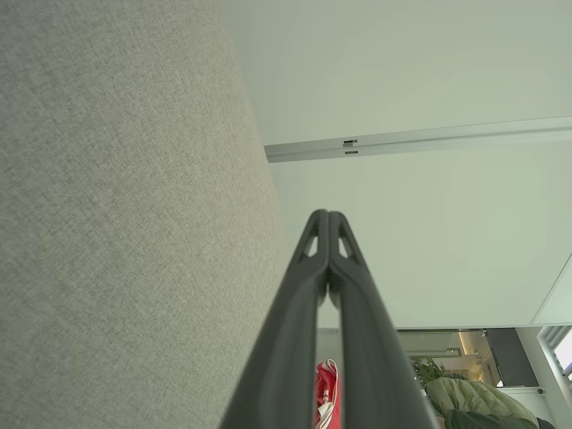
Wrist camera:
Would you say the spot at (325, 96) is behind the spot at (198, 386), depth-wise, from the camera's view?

yes

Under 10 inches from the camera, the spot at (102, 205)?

yes

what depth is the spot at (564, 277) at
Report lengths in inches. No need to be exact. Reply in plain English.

The distance from the camera to the spot at (564, 277) is 38 inches.

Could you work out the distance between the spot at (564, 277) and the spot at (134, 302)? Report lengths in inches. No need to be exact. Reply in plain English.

The distance from the spot at (564, 277) to the spot at (134, 302) is 54 inches.

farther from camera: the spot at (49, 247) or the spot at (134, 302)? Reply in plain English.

Between the spot at (49, 247) and the spot at (134, 302), the more distant from the lens is the spot at (134, 302).

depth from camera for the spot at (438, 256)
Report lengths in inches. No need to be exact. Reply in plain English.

The depth of the spot at (438, 256) is 39 inches.

